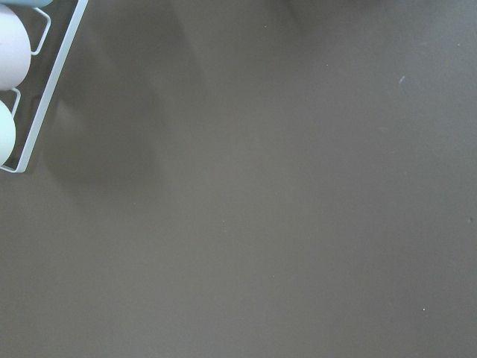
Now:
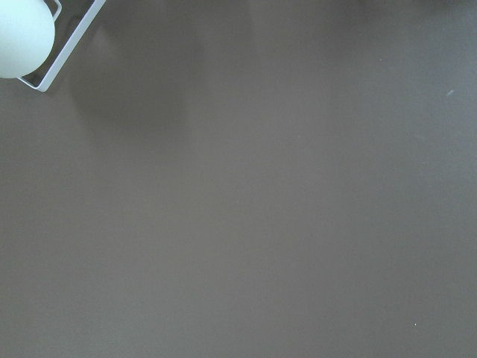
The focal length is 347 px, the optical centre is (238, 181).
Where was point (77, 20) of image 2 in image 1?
[38, 100]
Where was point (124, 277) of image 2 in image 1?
[136, 327]
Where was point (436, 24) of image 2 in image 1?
[372, 18]
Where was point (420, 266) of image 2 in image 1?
[415, 252]
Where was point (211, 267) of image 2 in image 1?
[214, 299]
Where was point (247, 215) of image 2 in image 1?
[237, 242]
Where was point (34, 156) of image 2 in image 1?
[28, 233]
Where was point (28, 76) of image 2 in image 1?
[6, 162]
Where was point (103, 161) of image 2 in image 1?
[91, 223]
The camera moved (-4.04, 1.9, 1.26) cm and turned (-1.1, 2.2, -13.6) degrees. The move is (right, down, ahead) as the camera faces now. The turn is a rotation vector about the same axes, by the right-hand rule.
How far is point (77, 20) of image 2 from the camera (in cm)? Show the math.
In image 1: (38, 100)
Lens distortion: small
With the camera's turn undone = (38, 100) rotated by (1.1, -2.2, 13.6) degrees = (45, 43)
Parallax in x = 45 − 77 = -32 px
Pixels from centre = 45 − 238 = -193 px
Depth = (focal length × move right − pixels from centre × move ahead) / parallax = (347 × (-4.04) − (-193) × 1.26) / (-32) = (-1401.88 − (-243.18)) / (-32) = -1158.7 / (-32) = 36.2 cm
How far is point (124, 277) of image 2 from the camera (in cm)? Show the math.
In image 1: (136, 327)
Lens distortion: small
With the camera's turn undone = (136, 327) rotated by (1.1, -2.2, 13.6) degrees = (91, 292)
Parallax in x = 91 − 124 = -33 px
Pixels from centre = 91 − 238 = -147 px
Depth = (focal length × move right − pixels from centre × move ahead) / parallax = (347 × (-4.04) − (-147) × 1.26) / (-33) = (-1401.88 − (-185.22)) / (-33) = -1216.66 / (-33) = 36.9 cm
